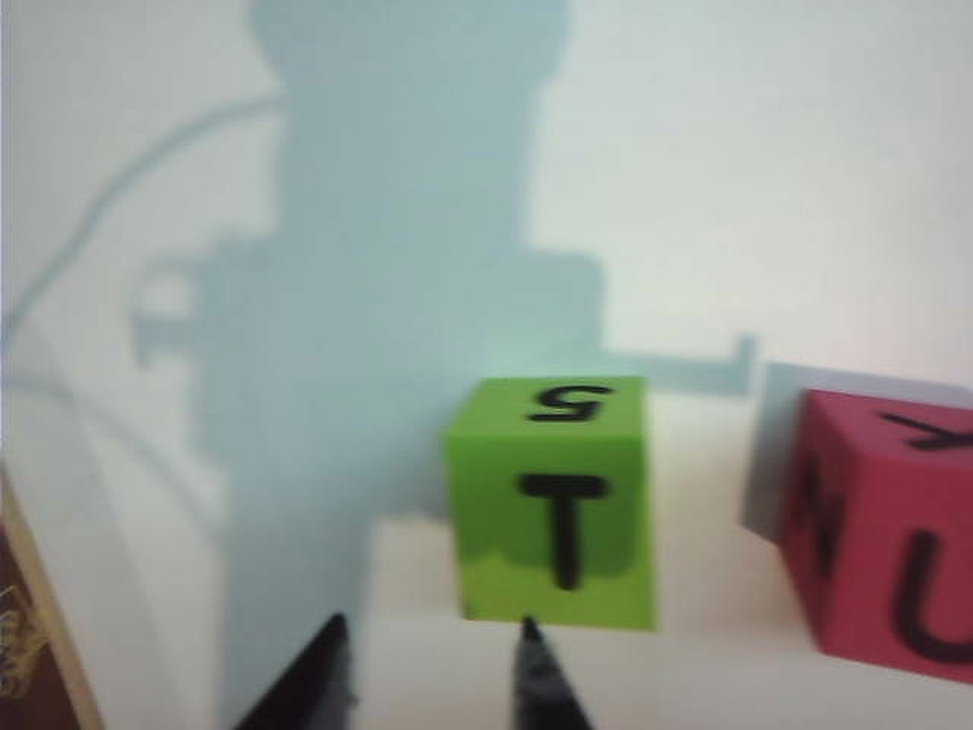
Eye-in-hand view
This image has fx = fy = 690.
1. In a frame centered on the end green block near (545, 452) with image x pointing right, is the x coordinate of the red block near (876, 528) negative or positive?
positive
2. Between the red block near (876, 528) and the end green block near (545, 452), which would min() with key set to pixel x return, the red block near (876, 528) or the end green block near (545, 452)?
the end green block
